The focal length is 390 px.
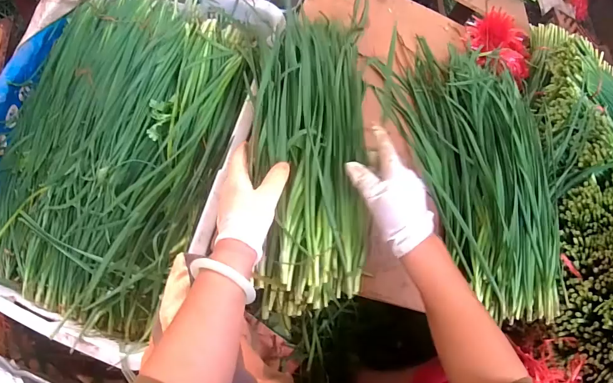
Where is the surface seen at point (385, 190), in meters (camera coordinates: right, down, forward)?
(0.087, -0.002, 0.418)

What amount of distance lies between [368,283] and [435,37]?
1.594ft

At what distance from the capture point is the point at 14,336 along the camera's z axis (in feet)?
2.111

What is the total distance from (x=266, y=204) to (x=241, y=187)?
3.4 centimetres

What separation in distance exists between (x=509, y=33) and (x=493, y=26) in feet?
0.127

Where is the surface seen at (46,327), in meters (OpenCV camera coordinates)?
(-0.345, 0.185, 0.407)

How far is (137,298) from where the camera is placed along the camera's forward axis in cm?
54.1

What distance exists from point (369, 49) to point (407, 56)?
0.076 metres

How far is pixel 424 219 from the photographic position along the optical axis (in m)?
0.429

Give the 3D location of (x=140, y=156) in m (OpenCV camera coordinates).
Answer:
(-0.271, -0.059, 0.590)

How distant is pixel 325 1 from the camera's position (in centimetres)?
63.3

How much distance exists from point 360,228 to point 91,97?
49.9cm

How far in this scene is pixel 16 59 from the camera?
19.83 inches

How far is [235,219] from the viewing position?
400 mm

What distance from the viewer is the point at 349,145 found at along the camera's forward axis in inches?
20.21

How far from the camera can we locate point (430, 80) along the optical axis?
2.035 ft

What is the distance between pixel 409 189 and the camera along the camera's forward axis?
1.404 ft
